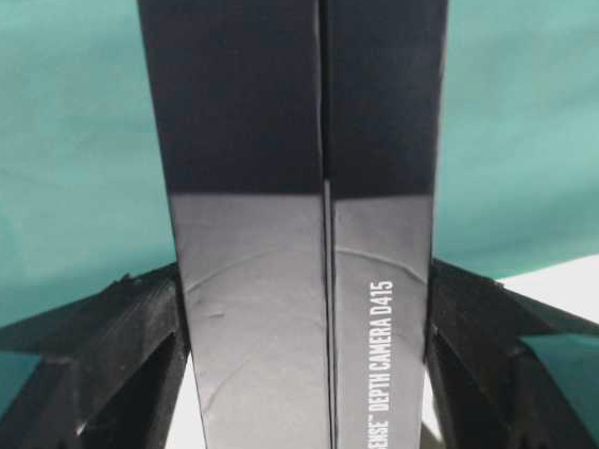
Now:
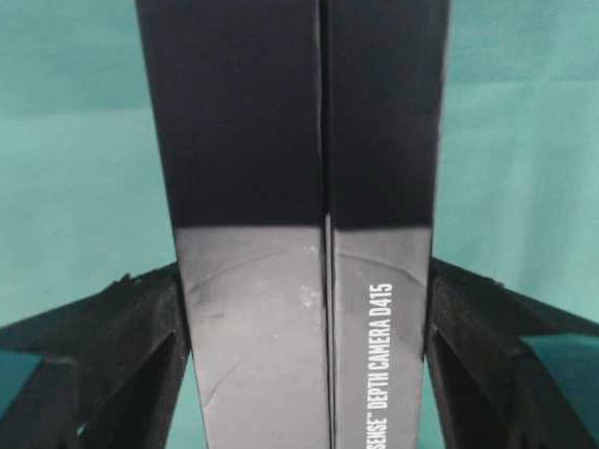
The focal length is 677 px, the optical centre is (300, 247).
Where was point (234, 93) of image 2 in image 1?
out of view
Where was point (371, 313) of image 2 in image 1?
moved
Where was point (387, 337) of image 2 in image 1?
moved
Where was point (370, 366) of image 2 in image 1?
moved
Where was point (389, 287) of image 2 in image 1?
moved
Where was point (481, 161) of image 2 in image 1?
hidden
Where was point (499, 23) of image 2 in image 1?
out of view
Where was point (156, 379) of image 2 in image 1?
on the gripper
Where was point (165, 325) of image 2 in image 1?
on the gripper
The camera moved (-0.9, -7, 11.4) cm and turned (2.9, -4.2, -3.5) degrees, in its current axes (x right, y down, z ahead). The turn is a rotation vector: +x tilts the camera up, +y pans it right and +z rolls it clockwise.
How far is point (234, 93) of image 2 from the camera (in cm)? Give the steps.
Same point in image 1: out of view, so can't triangulate
Estimated depth ≈ 11.9 cm
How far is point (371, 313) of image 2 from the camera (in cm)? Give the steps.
Same point in image 1: it moved, so can't triangulate
Estimated depth ≈ 14.1 cm
